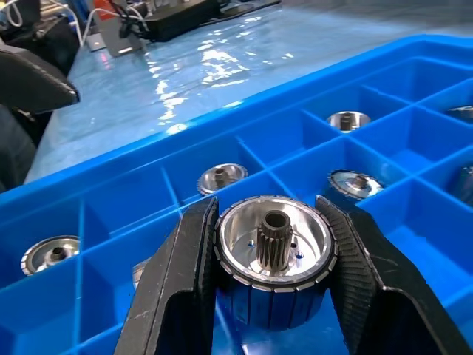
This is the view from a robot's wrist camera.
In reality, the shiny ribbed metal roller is 30 millimetres wide.
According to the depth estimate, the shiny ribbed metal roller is 74 millimetres from the camera.
